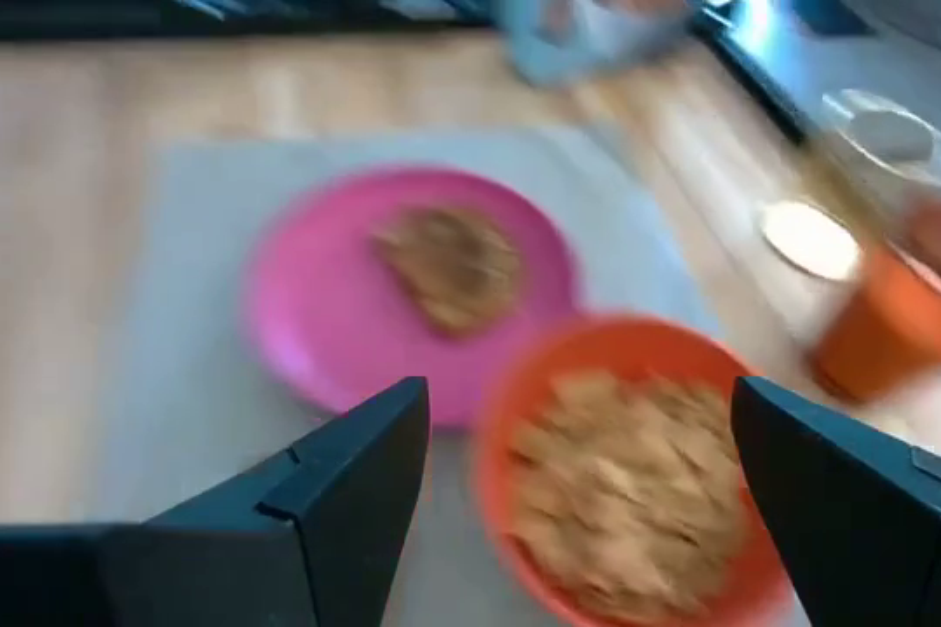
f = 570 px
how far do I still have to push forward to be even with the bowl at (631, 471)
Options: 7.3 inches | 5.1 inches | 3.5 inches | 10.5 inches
5.1 inches
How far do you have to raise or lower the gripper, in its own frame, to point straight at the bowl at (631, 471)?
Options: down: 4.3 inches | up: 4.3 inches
down: 4.3 inches
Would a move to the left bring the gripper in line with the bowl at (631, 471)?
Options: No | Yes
No
